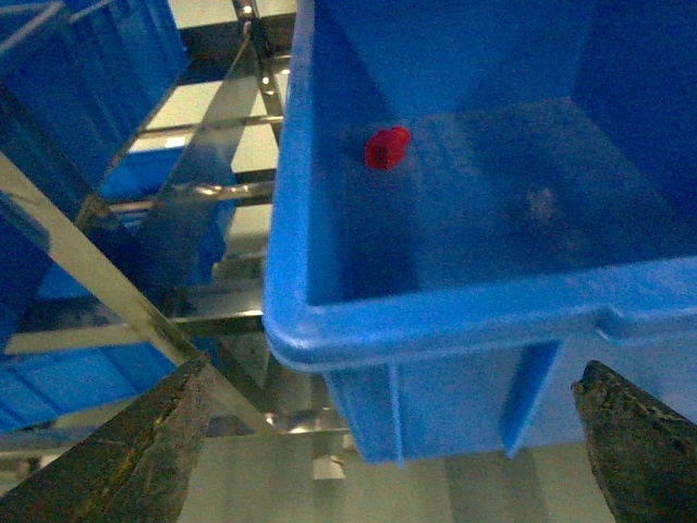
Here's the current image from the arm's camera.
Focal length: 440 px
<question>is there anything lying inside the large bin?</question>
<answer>Yes, there's a small object lying inside it.</answer>
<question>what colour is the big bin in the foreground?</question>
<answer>The big bin is blue.</answer>
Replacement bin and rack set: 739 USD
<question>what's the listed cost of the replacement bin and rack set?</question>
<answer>The listed cost is 739 USD.</answer>
<question>Quick one: the red block @ (387, 147) nearer the lens than point (122, 84)?</question>
<answer>Yes</answer>
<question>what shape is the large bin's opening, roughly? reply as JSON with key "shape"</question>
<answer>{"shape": "rectangular"}</answer>
